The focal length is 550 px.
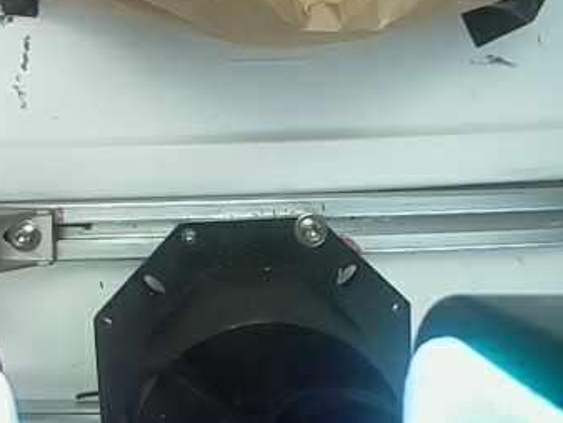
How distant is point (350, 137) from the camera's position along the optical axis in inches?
11.24

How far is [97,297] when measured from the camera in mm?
269

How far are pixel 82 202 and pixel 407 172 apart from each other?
165 mm

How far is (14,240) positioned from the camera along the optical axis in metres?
0.254

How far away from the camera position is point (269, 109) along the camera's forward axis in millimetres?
277

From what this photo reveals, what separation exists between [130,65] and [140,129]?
3.3 cm

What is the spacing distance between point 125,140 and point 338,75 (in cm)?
11.3

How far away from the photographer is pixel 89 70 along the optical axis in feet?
0.855

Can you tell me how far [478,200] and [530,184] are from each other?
0.098ft

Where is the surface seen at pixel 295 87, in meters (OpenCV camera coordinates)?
(0.008, -0.062, 0.279)

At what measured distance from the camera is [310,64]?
28.0 cm

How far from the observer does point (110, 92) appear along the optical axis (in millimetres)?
263

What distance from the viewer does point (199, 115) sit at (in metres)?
0.272

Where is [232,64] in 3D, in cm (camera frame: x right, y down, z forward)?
(-2.4, -7.4, 27.3)

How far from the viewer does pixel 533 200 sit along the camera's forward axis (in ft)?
0.995

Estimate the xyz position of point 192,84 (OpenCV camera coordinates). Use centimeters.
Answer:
(-4.4, -6.4, 27.0)
